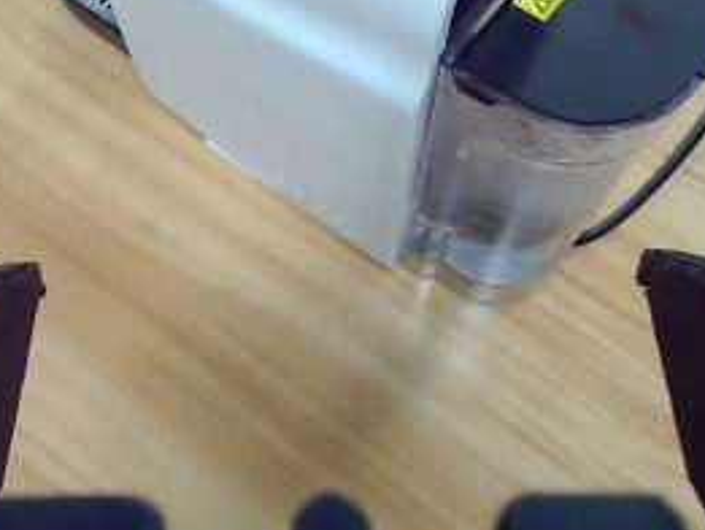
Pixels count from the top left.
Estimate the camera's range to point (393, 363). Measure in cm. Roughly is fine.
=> 39 centimeters
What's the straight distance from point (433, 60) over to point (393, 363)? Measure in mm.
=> 173 millimeters
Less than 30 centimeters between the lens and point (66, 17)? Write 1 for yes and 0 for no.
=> 0
